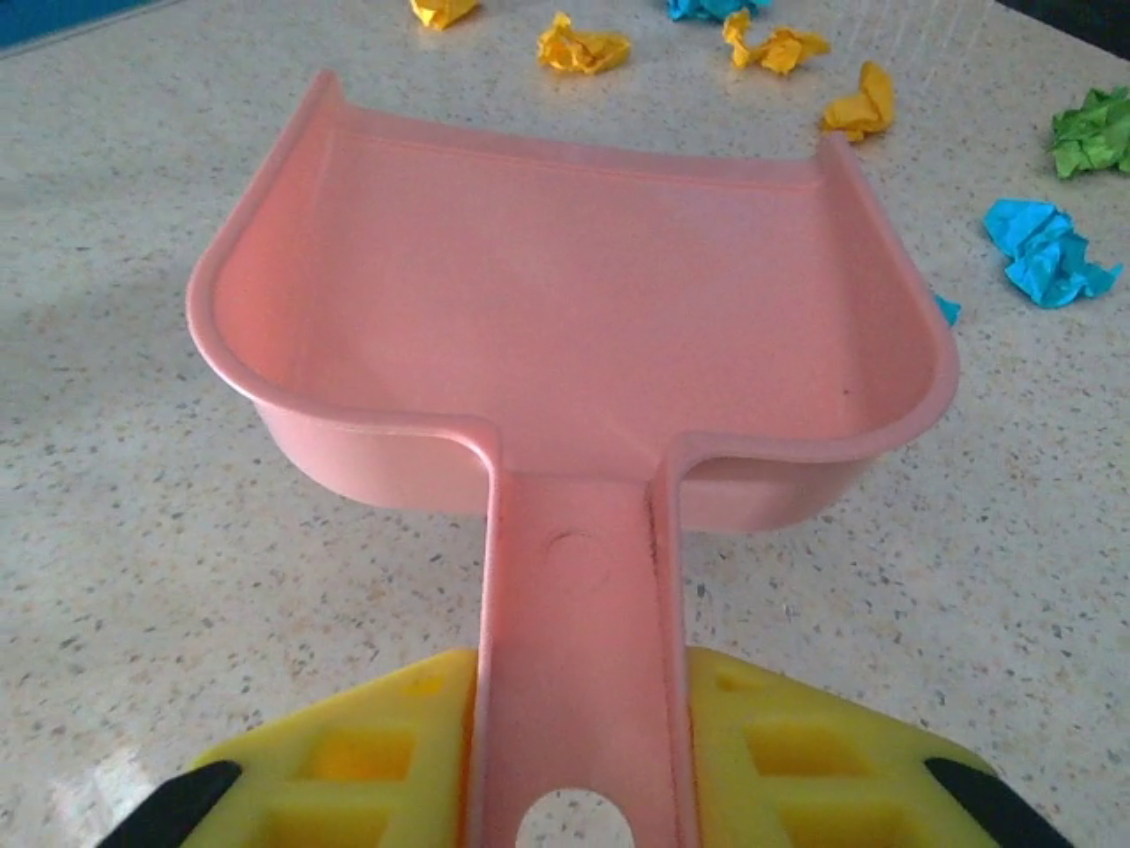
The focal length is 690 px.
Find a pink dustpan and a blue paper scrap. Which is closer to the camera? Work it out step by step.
Pink dustpan: at (641, 343), depth ≈ 16.3 cm
Blue paper scrap: at (1033, 234), depth ≈ 31.8 cm
Compare the depths: 16.3 < 31.8
Closer to the camera: pink dustpan
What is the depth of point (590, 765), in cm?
7.6
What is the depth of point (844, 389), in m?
0.16
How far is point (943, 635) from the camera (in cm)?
23.8
